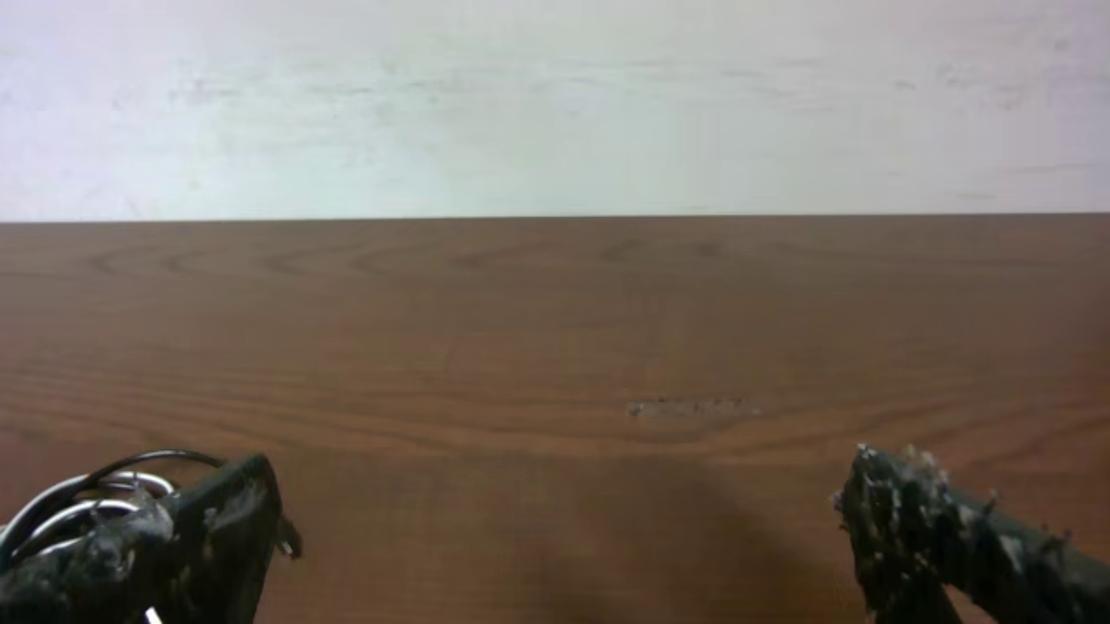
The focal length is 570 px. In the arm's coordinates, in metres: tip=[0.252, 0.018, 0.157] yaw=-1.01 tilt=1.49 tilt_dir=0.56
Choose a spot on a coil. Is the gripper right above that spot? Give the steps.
Coil: at (87, 505)
Where the gripper would land: below the picture
Error right in the picture ≈ -0.249 m
Error up in the picture ≈ 0.135 m
Picture right, in the arm's axes = (cos(yaw), sin(yaw)) = (cos(-1.01), sin(-1.01)) = (0.532, -0.847)
Picture up, in the arm's axes = (-sin(yaw), cos(yaw)) = (0.847, 0.532)
Move = error right * picture right + error up * picture up = -0.249 * (0.532, -0.847) + 0.135 * (0.847, 0.532) = (-0.018, 0.283) m
New position = tip + move = (0.252, 0.018) + (-0.018, 0.283) = (0.234, 0.301) m
Distance to move = sqrt((-0.018)^2 + 0.283^2) = 0.284 m
Lined up (within 0.02 m)? 0.284 >= 0.02, so no
